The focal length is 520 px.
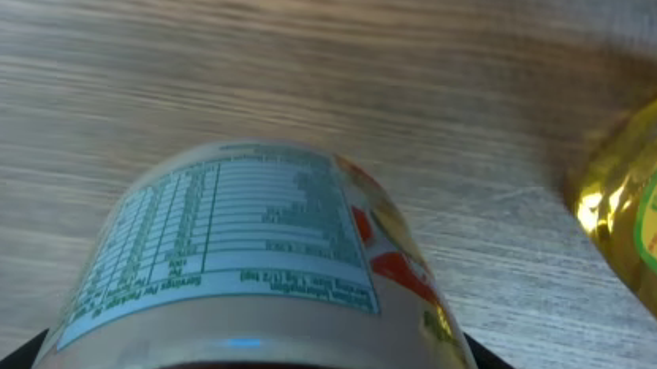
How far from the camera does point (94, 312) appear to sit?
6.5 cm

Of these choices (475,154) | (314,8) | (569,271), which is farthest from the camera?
(569,271)

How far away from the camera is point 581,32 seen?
0.163 m

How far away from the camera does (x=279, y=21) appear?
154 millimetres

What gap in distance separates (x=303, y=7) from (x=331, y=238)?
0.100m

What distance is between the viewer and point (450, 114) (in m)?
0.171

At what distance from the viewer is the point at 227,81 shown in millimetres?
161

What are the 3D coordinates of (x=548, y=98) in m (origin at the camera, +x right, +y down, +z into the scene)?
(0.068, -0.027, 0.171)

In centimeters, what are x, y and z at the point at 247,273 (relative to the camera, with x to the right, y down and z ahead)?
(-1.0, 1.1, 6.5)

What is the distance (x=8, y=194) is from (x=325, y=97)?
0.118 metres

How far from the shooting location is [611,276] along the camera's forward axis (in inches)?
7.96

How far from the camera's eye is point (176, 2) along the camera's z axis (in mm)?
149

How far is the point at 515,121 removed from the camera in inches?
6.82

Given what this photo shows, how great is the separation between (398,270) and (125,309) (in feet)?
0.125

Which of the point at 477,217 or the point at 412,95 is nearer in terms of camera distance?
the point at 412,95

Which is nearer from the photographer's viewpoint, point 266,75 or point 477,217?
point 266,75

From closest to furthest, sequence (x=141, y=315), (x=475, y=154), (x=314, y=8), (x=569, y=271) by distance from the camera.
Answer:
(x=141, y=315), (x=314, y=8), (x=475, y=154), (x=569, y=271)

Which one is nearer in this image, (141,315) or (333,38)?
(141,315)

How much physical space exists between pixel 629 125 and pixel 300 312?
15.1 centimetres

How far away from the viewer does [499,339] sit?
212mm

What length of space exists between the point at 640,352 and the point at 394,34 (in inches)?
6.30

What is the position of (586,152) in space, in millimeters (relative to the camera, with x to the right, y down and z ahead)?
(83, -11, 180)

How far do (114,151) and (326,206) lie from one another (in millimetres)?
114
